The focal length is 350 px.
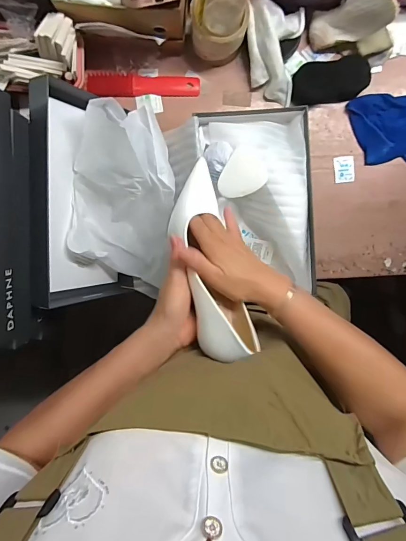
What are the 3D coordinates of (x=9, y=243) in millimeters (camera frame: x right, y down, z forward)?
(-230, -33, 415)

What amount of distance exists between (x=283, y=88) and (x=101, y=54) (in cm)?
31.6

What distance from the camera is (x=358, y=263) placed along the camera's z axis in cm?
63.4

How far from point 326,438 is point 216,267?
0.202m

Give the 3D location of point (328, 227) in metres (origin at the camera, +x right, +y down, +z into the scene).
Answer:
(0.230, -0.080, 0.631)

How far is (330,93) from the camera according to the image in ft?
1.945

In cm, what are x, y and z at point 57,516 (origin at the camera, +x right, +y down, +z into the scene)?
(-8.7, 14.7, 21.5)

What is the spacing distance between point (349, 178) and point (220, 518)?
0.571 metres

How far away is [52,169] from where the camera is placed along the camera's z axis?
49.7 centimetres

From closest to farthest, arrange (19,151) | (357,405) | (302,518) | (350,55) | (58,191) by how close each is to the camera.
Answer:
(302,518) < (357,405) < (19,151) < (58,191) < (350,55)

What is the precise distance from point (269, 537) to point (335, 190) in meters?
0.552

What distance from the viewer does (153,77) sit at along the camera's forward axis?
0.591 m

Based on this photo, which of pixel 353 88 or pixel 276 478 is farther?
pixel 353 88

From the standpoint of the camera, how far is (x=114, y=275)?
24.05 inches

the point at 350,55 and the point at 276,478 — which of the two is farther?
the point at 350,55

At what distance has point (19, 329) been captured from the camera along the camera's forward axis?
456 mm

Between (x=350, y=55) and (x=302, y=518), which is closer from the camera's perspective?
(x=302, y=518)

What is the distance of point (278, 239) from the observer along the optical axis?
22.57 inches

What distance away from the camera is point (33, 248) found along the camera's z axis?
0.478 metres

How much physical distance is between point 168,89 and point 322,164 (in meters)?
0.302

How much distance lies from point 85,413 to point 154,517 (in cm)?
17.5

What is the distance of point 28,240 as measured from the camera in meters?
0.468

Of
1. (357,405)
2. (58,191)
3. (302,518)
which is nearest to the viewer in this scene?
(302,518)
